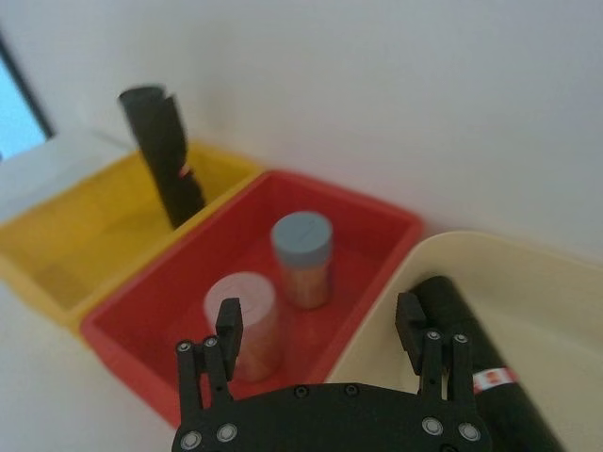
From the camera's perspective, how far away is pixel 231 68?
37.8cm

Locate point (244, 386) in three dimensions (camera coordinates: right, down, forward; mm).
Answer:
(-51, 138, 317)

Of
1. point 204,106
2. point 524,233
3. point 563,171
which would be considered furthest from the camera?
point 204,106

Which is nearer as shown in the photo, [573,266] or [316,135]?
[573,266]

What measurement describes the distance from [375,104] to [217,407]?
10.69 inches

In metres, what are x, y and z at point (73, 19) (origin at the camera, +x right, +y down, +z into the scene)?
(-0.287, -0.259, 0.459)

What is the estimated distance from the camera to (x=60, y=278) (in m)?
0.433

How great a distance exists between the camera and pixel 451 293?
0.330m

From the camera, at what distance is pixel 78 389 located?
1.098ft

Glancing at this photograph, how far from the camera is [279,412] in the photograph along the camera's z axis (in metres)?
0.106

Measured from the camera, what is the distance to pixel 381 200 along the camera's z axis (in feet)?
1.213

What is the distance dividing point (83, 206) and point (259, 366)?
0.312m

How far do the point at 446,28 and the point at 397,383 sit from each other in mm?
273

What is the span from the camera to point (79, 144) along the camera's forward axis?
2.178 ft

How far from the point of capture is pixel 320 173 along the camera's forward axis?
39.3 centimetres

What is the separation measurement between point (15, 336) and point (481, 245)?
468mm

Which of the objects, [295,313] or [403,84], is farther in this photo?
[295,313]
